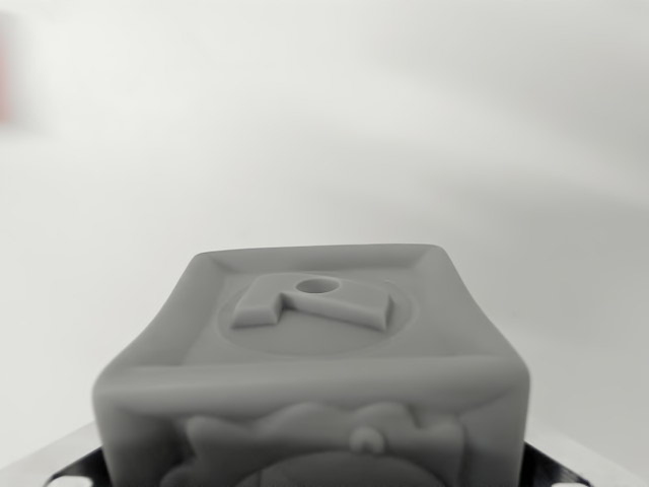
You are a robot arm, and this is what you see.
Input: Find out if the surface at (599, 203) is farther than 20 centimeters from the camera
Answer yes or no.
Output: Yes.
